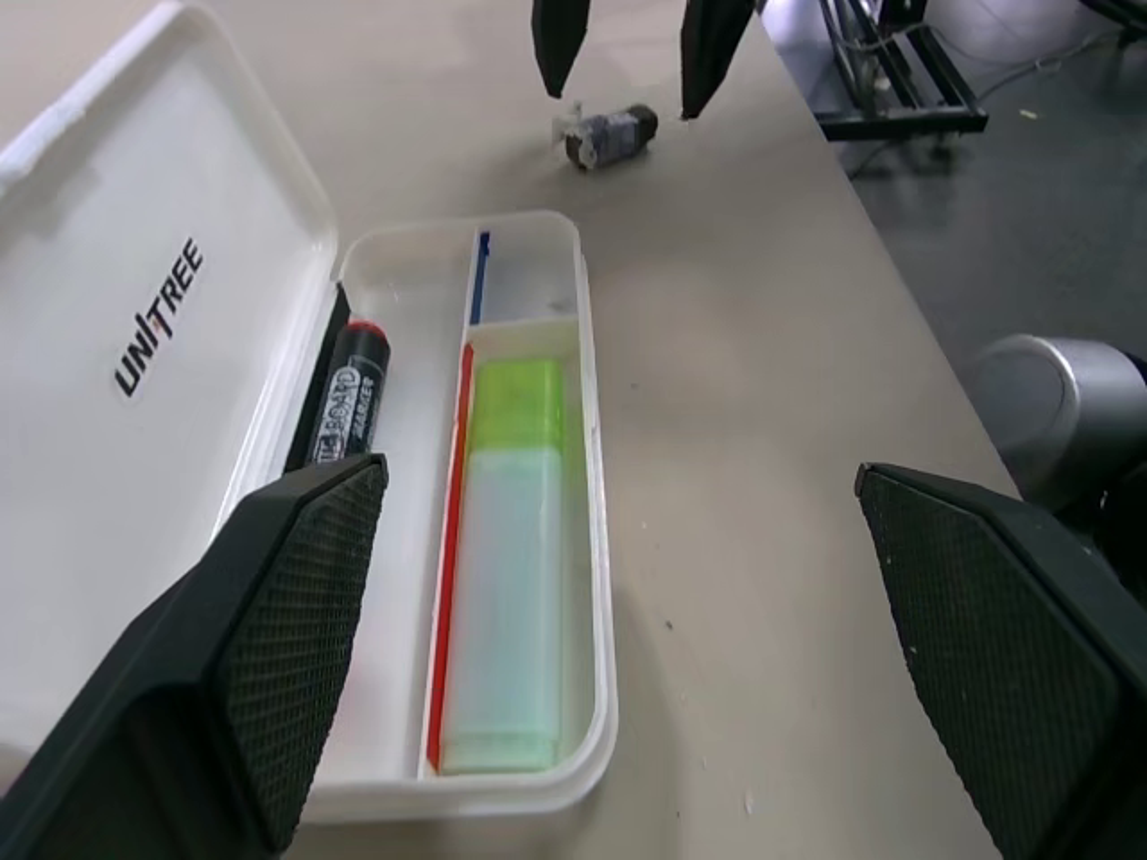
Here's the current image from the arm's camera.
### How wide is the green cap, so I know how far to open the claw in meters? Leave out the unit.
0.025

